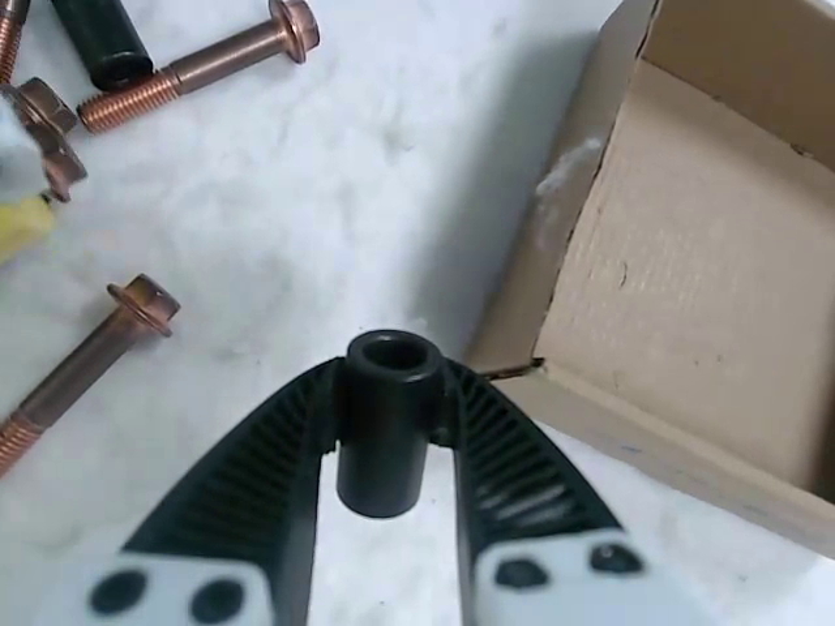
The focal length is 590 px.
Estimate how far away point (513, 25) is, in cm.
21.4
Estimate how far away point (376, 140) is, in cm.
19.3
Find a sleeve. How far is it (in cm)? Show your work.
Location: (388, 445)
Edges: (384, 517), (401, 332)
Size in the image = √((401 - 384)² + (517 - 332)²) = 186 px
Physical size ≈ 4.1 cm
Distance from the camera = focal length · physical size / size in the image = 590 · 4.1 / 186 = 13.0 cm
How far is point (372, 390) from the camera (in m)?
0.11
